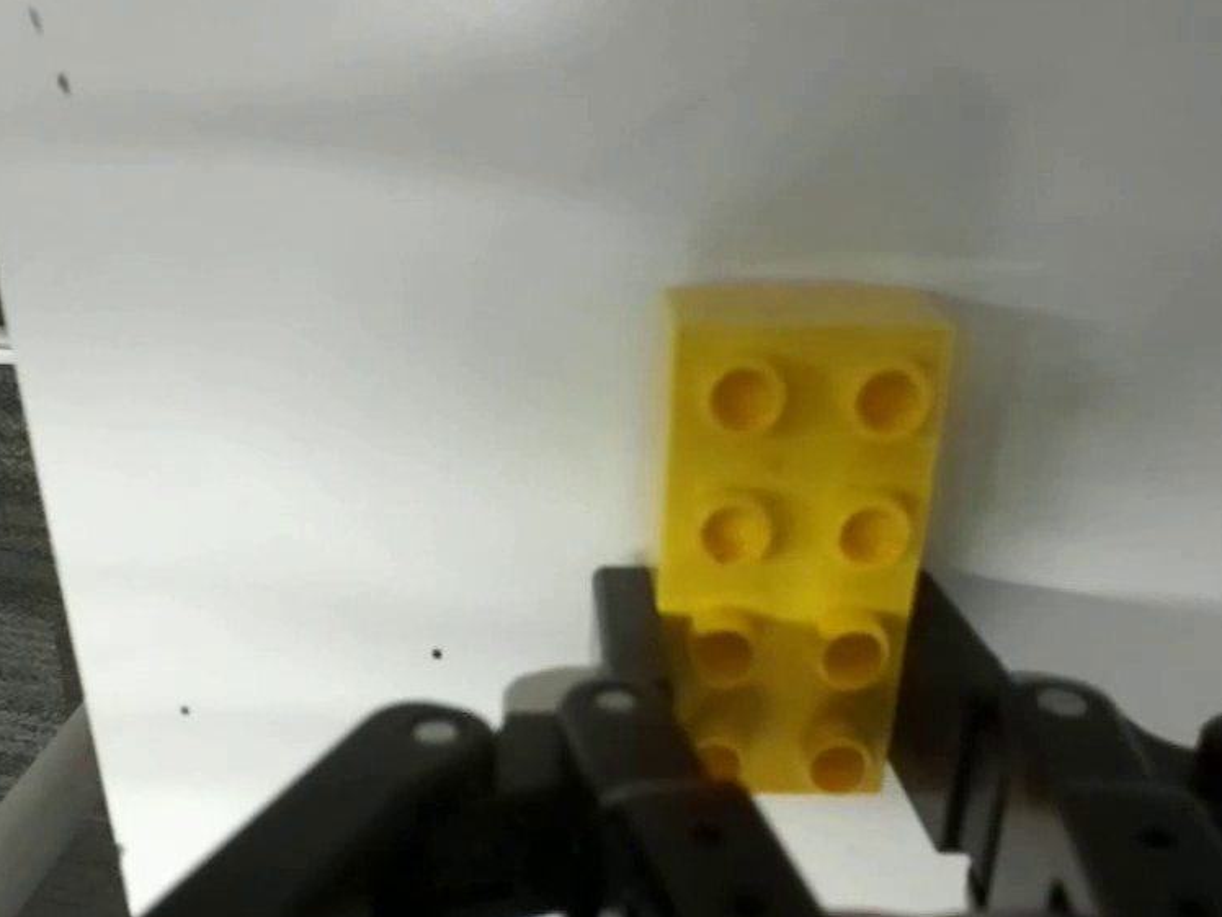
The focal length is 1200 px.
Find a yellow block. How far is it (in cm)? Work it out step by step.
Position in the image: (806, 360)
Edges: (662, 531), (920, 542)
Size in the image = √((920 - 662)² + (542 - 531)²) = 258 px
True size ≈ 3.0 cm
Distance from the camera = focal length · true size / size in the image = 1200 · 3.0 / 258 = 14.0 cm
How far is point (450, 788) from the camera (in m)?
0.11
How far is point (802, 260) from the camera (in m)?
0.15
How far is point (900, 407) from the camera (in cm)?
13.6
